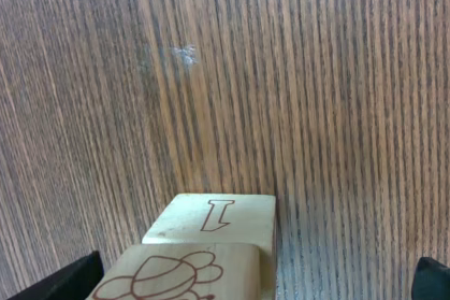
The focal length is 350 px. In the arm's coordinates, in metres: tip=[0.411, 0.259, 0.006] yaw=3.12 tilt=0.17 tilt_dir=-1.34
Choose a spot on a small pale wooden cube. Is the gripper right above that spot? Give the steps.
Small pale wooden cube: pixel (178, 290)
Spot straight below the gripper: (256, 274)
Error right in the picture: about -0.012 m
Error up in the picture: about 0.018 m, ignoring height (the point only appears below the landing spot because of the viewpoint)
Picture right, in the arm's axes = (cos(yaw), sin(yaw)) = (cos(3.12), sin(3.12)) = (-1.000, 0.022)
Picture up, in the arm's axes = (-sin(yaw), cos(yaw)) = (-0.022, -1.000)
Move = error right * picture right + error up * picture up = -0.012 * (-1.000, 0.022) + 0.018 * (-0.022, -1.000) = (0.012, -0.018) m
Target = tip + move = (0.411, 0.259) + (0.012, -0.018) = (0.423, 0.241) m
Distance to move = sqrt(0.012^2 + (-0.018)^2) = 0.022 m
Lined up (within 0.02 m)? 0.022 >= 0.02, so no
